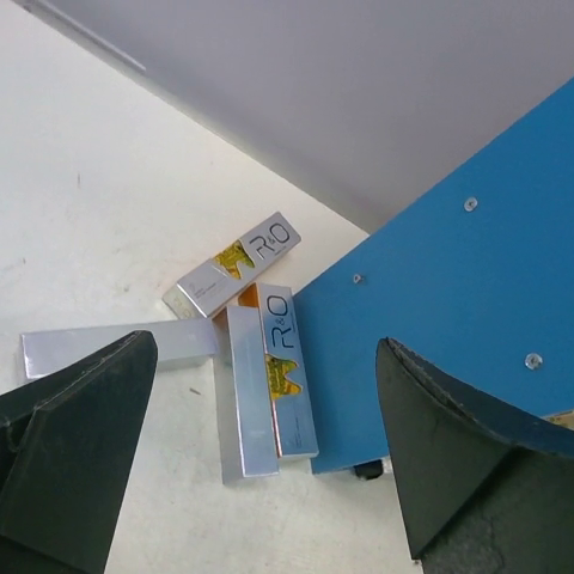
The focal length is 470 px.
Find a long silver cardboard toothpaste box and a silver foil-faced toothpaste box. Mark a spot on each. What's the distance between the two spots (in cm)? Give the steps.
Long silver cardboard toothpaste box: pixel (188, 343), depth ≈ 43.7 cm
Silver foil-faced toothpaste box: pixel (273, 299), depth ≈ 51.9 cm
Offset across the image ≈ 8.7 cm
Depth offset = 51.9 − 43.7 = 8.2 cm
Distance = √(offset across the image² + depth offset²) = √(8.7² + 8.2²) = 12.0 cm
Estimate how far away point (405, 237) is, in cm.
41.6
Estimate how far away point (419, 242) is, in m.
0.40
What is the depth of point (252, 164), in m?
0.66
